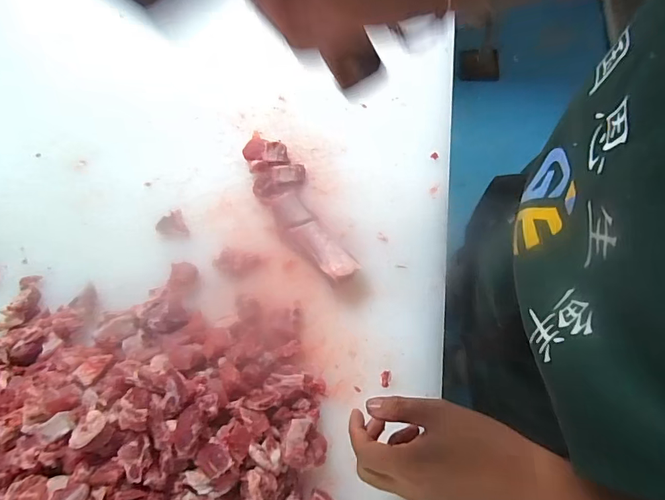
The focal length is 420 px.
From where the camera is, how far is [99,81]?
1.941 ft

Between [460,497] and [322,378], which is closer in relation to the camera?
[460,497]

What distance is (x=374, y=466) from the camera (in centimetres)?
35.0

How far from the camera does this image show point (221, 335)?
1.587 feet

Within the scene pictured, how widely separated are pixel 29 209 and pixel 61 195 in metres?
0.044

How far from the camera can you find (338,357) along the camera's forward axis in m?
0.496

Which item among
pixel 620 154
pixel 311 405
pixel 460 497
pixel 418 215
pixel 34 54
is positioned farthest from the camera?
pixel 34 54

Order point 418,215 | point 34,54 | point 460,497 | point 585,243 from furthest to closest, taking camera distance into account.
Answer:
point 34,54, point 418,215, point 460,497, point 585,243

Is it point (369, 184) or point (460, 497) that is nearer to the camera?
point (460, 497)

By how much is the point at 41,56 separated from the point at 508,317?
701 mm

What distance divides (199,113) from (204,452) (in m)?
0.434

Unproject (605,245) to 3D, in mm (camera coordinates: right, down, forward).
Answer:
(134, -2, 207)

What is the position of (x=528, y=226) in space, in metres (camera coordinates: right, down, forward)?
(0.130, -0.016, 0.280)

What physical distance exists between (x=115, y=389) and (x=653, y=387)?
451 mm

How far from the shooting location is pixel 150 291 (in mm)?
523

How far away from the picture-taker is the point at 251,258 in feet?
1.721

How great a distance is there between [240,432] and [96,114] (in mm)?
473

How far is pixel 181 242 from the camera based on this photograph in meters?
0.538

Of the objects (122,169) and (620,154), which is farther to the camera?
(122,169)

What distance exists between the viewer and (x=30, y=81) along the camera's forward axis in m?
0.608

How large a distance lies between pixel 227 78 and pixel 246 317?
13.30 inches

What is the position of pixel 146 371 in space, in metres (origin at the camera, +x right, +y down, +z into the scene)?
(-0.194, 0.127, 0.445)

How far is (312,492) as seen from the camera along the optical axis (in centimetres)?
44.9
